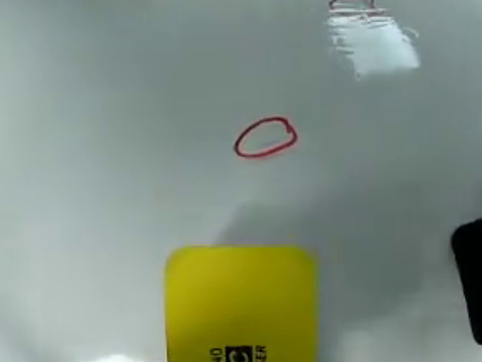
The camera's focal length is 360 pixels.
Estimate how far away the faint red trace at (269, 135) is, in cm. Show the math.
Real size ≈ 3.4 cm
Edge pixels: (234, 151), (291, 126)
Size in the image = √((291 − 234)² + (151 − 126)²) = 62 px
Depth = focal length × real size ÷ size in the image = 360 × 3.4 ÷ 62 = 19.7 cm
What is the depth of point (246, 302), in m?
0.102
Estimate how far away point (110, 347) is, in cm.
16.4
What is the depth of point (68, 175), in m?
0.180
